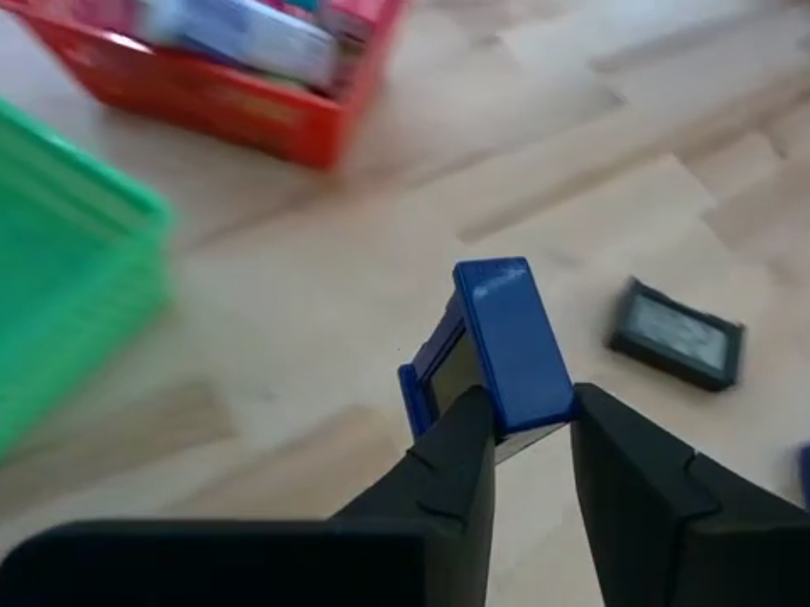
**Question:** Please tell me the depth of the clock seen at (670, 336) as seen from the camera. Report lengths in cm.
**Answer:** Roughly 25.6 cm.

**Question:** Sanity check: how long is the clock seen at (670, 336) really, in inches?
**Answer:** Roughly 2.4 in.

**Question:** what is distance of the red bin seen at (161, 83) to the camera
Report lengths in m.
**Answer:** Roughly 0.241 m.

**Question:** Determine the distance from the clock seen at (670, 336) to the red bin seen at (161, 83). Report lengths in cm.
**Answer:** Roughly 25.8 cm.

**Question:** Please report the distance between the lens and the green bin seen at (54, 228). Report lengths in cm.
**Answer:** Roughly 22.7 cm.

